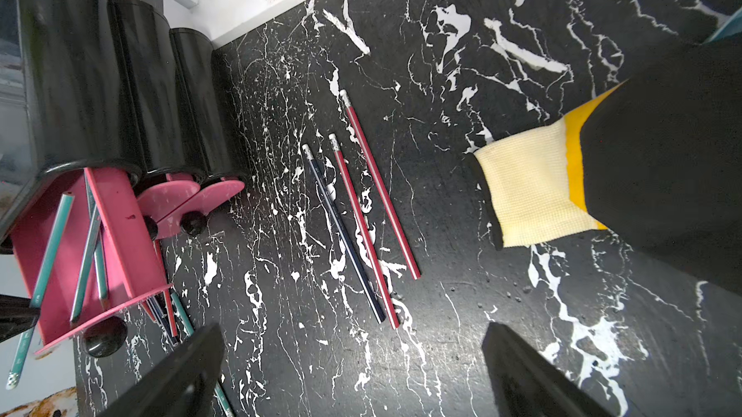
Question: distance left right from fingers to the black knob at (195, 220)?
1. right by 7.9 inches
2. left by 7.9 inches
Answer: 2

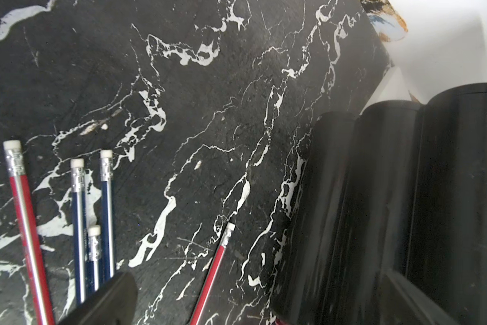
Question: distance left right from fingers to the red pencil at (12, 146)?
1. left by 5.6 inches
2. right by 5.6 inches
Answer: 1

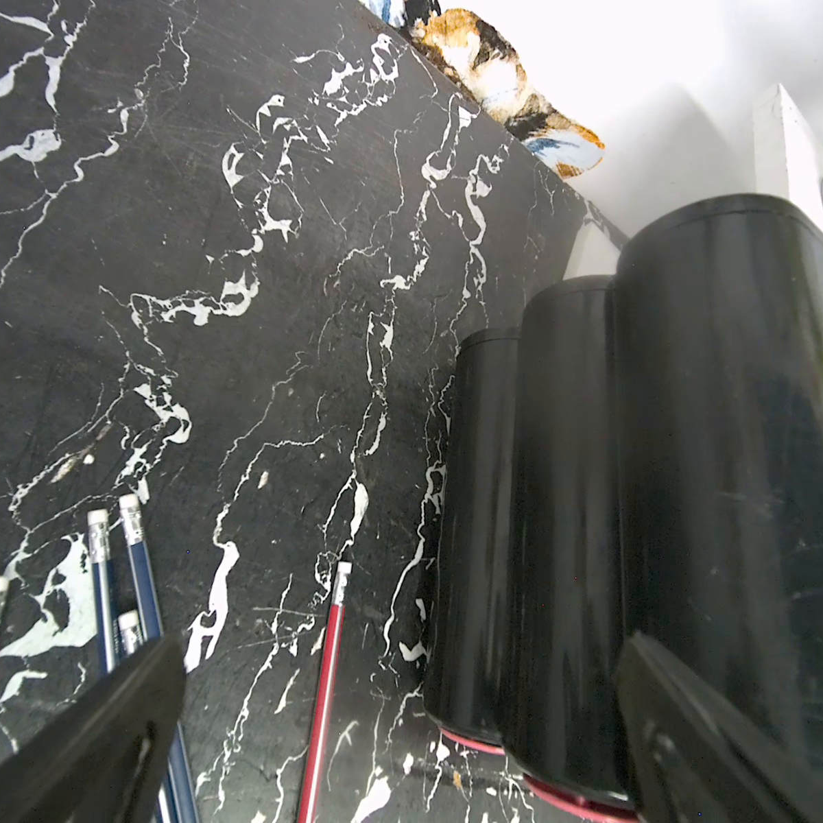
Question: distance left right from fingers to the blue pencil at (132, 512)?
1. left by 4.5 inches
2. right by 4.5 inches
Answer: 1

